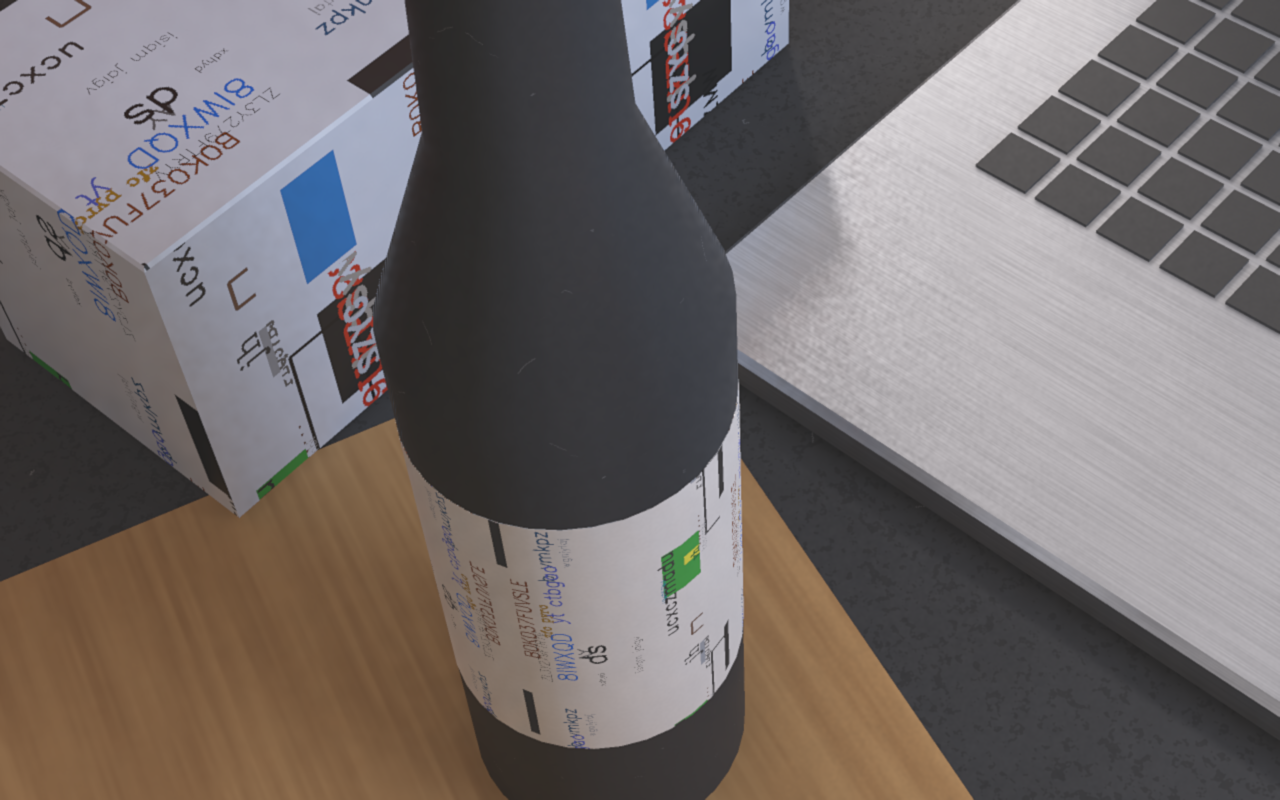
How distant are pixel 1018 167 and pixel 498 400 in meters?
0.251

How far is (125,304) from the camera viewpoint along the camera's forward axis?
0.407 m

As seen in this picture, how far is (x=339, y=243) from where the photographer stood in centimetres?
43.1

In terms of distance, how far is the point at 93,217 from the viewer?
0.394 meters

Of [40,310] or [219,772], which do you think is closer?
[219,772]

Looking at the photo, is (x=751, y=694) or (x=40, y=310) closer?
(x=751, y=694)

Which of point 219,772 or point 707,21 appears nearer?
point 219,772

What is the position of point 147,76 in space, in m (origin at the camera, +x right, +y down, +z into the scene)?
(-0.111, -0.073, 0.422)

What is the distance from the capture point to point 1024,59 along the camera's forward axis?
1.719ft

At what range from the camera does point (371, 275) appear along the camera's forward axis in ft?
1.464

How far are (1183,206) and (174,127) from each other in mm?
254

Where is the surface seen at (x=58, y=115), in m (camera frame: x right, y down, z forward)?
(-0.129, -0.063, 0.415)

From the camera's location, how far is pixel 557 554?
312 mm

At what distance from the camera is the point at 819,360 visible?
460 mm

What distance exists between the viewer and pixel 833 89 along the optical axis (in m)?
0.538

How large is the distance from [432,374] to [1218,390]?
9.16 inches

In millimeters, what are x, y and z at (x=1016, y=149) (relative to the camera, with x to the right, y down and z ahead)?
(101, -67, 501)

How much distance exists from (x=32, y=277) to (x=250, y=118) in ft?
0.240

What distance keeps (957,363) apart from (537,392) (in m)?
0.197

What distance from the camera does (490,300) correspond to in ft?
0.908

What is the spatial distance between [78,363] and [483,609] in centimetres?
17.4

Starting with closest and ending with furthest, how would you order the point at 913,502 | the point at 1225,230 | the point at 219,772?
the point at 219,772, the point at 913,502, the point at 1225,230

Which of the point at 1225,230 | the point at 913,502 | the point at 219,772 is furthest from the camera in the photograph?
the point at 1225,230
